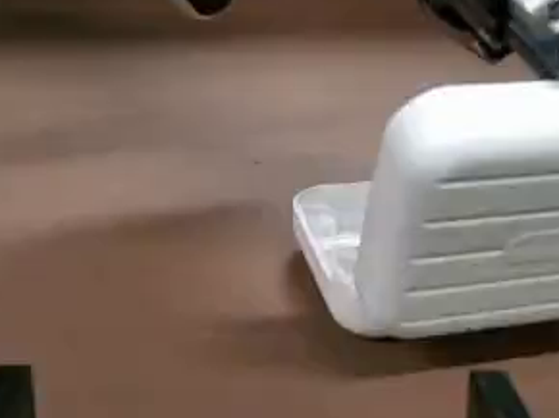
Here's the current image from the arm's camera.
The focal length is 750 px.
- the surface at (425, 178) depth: 17 centimetres
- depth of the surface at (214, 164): 35 centimetres
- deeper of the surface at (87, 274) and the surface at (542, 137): the surface at (87, 274)
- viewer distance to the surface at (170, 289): 26 centimetres
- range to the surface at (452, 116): 17 centimetres
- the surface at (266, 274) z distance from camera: 27 centimetres
